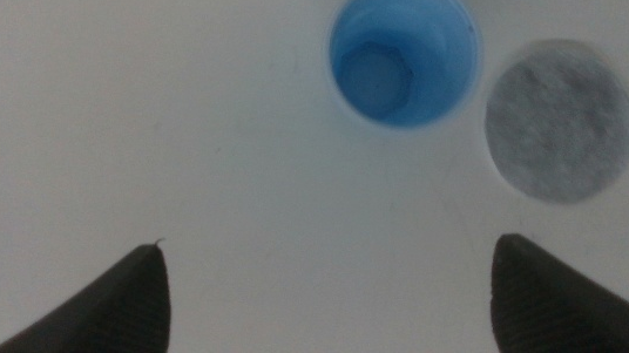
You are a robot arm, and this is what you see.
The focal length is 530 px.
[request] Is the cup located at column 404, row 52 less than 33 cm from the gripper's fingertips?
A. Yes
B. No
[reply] A
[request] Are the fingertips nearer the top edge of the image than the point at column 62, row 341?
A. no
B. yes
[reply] B
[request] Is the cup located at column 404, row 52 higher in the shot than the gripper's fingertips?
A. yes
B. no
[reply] A
